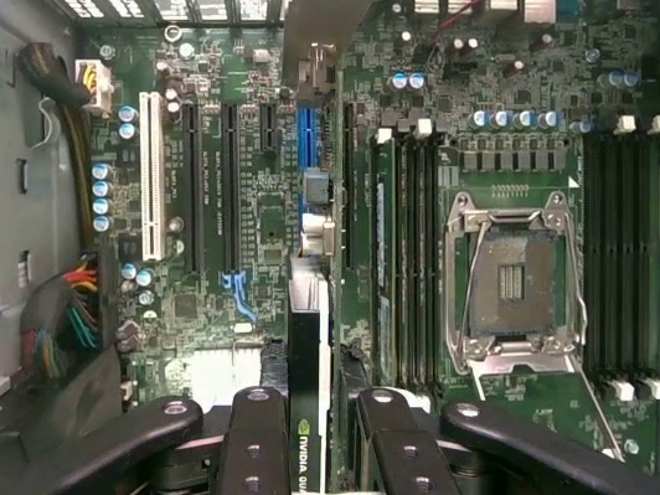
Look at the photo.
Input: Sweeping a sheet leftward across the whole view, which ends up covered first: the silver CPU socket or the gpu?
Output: The silver CPU socket.
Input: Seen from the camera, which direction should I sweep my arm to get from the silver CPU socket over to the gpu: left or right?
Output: Left.
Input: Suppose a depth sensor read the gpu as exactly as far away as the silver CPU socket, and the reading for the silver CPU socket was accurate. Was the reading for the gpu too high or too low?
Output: Too high.
